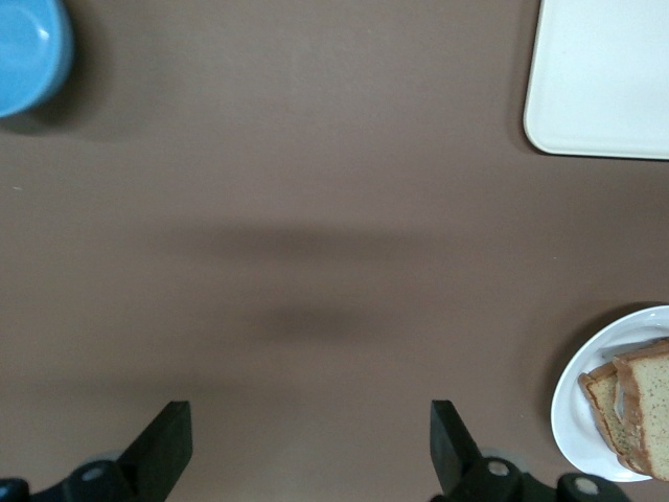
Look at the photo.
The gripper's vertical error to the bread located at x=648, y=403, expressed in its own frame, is 11 centimetres down.
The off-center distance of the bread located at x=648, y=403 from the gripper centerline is 32 centimetres right.
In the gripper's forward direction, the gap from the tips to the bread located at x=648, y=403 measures 23 centimetres.
